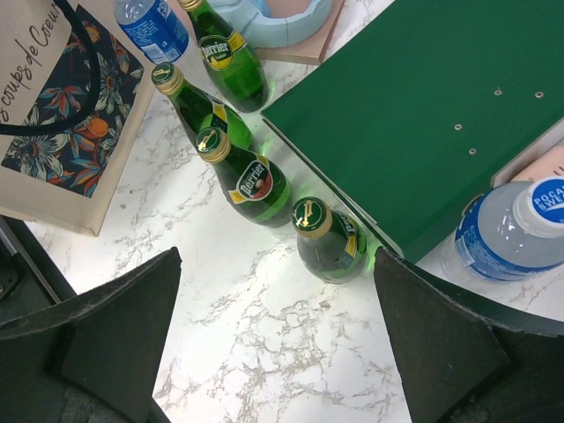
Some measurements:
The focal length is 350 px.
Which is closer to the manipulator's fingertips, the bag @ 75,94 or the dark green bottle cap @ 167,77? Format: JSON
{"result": "dark green bottle cap"}
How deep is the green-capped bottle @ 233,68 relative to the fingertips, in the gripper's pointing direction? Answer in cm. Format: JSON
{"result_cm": 32.7}
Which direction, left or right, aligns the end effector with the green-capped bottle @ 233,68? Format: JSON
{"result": "left"}
